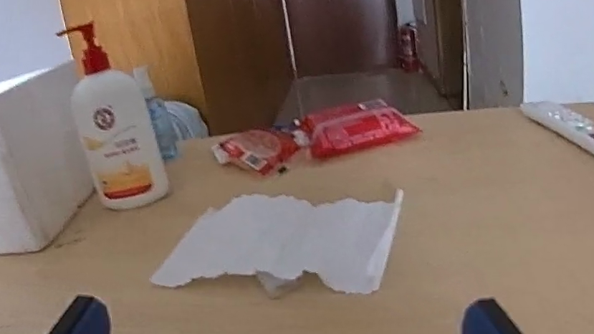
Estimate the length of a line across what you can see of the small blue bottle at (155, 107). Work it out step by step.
Physical size ≈ 12.4 cm
Edge pixels: (141, 66), (174, 158)
Apparent size = sqrt((174 - 141)^2 + (158 - 66)^2) = 98 px
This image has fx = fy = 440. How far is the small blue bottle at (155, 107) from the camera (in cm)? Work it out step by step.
Depth = focal length * physical size / apparent size = 440 * 12.4 / 98 = 55.7 cm
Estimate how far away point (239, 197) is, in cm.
39.6
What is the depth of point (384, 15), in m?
3.776
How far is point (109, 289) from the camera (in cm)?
31.6
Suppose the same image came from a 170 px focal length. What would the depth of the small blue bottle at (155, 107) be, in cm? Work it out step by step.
Depth = focal length * physical size / apparent size = 170 * 12.4 / 98 = 21.5 cm
